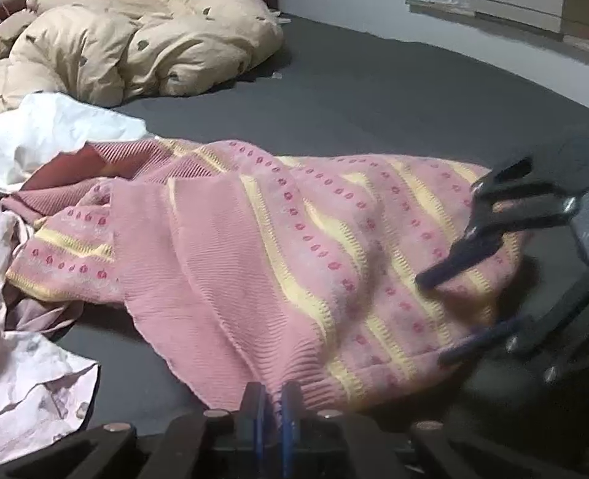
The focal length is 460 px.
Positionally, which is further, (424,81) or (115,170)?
(424,81)

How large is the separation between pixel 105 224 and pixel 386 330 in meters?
0.224

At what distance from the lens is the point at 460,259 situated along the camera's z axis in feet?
0.860

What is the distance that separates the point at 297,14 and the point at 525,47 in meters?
1.217

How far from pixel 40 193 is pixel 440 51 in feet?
3.664

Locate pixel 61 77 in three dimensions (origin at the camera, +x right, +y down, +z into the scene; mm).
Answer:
(-447, -325, 772)

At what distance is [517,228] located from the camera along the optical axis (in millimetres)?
236

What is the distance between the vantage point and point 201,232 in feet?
1.005

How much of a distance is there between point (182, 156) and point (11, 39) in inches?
46.35

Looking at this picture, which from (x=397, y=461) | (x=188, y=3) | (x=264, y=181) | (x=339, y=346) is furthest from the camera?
(x=188, y=3)

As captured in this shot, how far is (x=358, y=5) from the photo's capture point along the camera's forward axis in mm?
1489

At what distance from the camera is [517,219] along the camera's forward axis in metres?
0.235

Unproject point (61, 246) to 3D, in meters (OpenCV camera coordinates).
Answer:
(-0.186, 0.002, 0.333)

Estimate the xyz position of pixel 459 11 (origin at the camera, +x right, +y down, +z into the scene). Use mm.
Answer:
(443, -618, 1064)

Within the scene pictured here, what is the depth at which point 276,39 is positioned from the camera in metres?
0.981

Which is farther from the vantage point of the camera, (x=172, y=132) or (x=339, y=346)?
(x=172, y=132)

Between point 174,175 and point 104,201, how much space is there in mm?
85

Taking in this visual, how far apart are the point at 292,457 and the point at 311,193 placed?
10.19 inches

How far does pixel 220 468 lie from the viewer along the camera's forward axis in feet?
0.312

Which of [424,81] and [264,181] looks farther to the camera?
[424,81]

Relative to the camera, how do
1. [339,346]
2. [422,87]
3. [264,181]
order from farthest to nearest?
[422,87] → [264,181] → [339,346]

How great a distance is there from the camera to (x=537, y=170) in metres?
0.232

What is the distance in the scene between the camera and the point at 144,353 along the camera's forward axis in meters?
0.301
